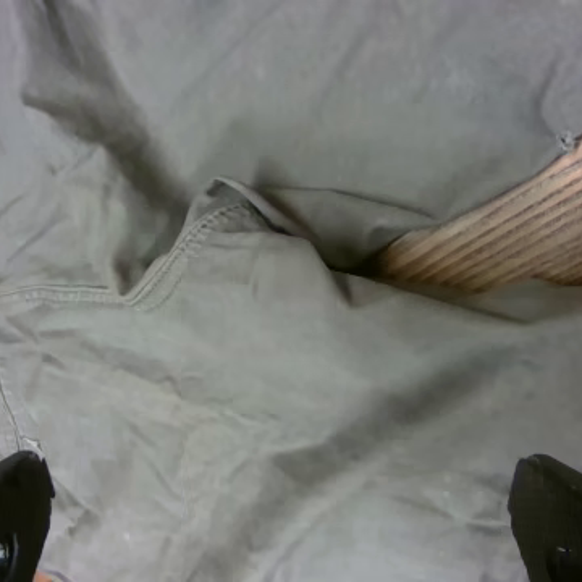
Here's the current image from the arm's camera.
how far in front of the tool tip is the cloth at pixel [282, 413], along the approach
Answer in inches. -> 5.8
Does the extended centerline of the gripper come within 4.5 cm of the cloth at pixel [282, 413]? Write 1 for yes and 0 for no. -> 0
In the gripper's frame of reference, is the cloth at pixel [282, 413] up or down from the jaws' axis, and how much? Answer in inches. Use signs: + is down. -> 3.9
